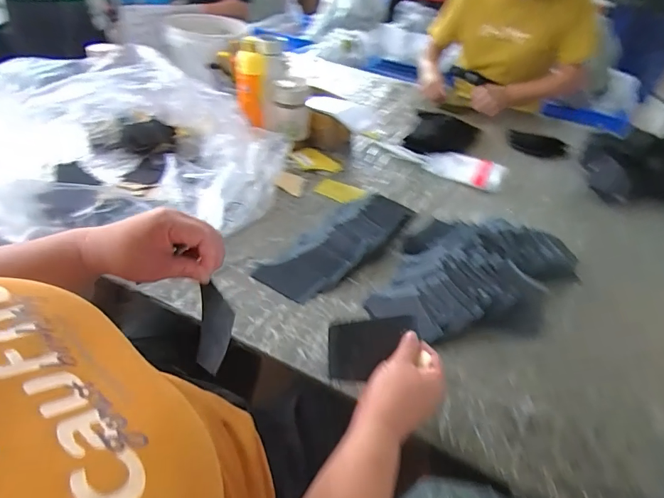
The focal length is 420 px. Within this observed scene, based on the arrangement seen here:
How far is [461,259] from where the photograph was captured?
632 millimetres

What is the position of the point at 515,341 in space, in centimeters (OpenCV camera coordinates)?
(25.0, 12.6, 56.6)

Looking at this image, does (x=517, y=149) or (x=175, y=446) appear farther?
(x=517, y=149)

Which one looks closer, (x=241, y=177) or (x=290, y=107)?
(x=241, y=177)

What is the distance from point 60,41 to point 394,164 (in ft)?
3.151

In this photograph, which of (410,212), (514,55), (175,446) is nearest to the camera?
(175,446)

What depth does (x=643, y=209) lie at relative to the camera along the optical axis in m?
0.942

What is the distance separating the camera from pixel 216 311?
0.393 meters

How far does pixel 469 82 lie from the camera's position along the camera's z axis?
1459mm

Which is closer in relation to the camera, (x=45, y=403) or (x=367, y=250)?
(x=45, y=403)

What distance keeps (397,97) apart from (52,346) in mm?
1269

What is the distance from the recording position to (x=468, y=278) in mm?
603

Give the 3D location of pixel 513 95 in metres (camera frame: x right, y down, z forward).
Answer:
(0.582, -0.491, 1.332)

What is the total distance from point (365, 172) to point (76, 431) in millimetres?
813

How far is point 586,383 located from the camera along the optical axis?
0.541 metres

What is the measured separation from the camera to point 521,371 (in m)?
0.543

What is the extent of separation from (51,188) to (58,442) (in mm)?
590

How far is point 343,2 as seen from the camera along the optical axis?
8.125 feet

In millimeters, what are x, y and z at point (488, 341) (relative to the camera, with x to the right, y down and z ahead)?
(210, 125, 559)

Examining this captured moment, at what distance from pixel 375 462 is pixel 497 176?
2.456 feet

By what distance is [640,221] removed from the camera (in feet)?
3.063

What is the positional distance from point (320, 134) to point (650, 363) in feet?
2.510

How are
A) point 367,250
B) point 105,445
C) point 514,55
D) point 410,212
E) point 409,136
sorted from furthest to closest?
point 514,55, point 409,136, point 410,212, point 367,250, point 105,445
